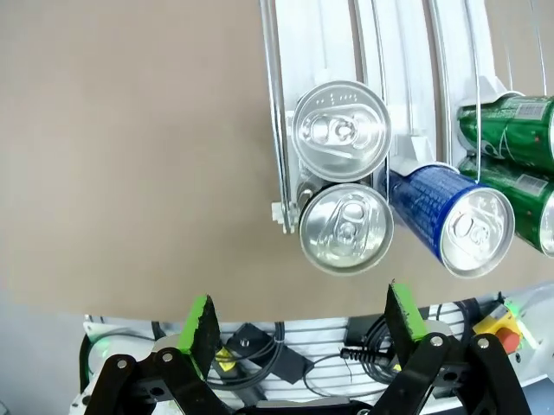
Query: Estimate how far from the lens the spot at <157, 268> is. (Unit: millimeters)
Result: 323
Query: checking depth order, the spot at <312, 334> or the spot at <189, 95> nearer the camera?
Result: spot at <189, 95>
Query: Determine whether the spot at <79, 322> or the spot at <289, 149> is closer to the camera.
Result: spot at <289, 149>
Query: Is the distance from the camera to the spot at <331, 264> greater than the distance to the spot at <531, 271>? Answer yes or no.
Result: No.
